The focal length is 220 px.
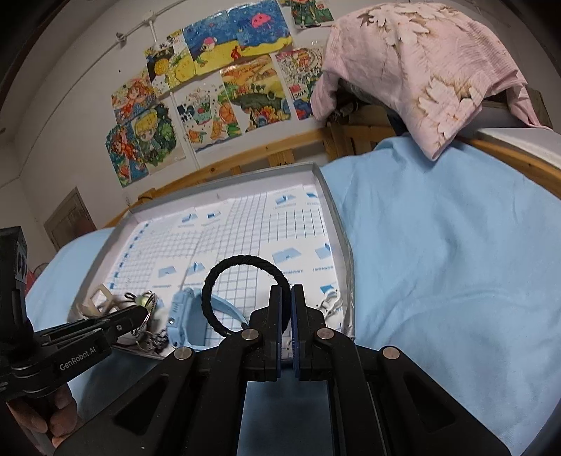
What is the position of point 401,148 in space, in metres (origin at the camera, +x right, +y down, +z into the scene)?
(0.172, -0.129, 0.260)

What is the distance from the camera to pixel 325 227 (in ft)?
0.748

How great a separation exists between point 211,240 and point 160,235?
104 mm

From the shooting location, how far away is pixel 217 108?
0.885 meters

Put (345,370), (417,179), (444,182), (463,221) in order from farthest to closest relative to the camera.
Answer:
1. (417,179)
2. (444,182)
3. (463,221)
4. (345,370)

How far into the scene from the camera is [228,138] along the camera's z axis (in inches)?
37.97

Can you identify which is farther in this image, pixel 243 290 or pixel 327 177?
pixel 327 177

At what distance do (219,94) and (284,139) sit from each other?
15.90 inches

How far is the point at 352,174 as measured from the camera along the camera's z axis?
27.7 centimetres

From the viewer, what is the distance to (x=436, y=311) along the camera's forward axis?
0.100m

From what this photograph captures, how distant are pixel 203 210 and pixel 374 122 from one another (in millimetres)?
577

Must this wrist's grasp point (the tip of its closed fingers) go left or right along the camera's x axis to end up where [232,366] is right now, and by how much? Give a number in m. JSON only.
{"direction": "left", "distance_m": 0.018}

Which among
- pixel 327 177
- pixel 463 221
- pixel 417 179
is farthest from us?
pixel 327 177

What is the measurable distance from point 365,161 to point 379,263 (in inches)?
7.61

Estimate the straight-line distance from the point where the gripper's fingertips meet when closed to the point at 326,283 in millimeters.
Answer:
58

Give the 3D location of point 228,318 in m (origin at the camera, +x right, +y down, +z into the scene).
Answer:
(-0.041, 0.063, 0.156)

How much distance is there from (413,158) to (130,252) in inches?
17.00

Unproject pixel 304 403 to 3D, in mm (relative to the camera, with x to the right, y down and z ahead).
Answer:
(13, 97, 98)

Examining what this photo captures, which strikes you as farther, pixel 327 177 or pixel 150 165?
pixel 150 165

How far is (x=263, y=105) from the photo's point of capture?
0.891m

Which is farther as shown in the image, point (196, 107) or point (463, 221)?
point (196, 107)

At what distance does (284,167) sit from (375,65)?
0.266m

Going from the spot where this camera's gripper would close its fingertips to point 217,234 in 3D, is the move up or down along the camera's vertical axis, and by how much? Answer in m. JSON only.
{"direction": "up", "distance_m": 0.040}

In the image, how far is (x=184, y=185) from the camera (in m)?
1.031

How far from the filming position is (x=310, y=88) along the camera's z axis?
848 mm

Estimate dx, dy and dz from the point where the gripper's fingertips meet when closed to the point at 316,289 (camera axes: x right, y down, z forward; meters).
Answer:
(0.027, 0.007, 0.044)

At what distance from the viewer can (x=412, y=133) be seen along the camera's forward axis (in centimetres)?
22.3
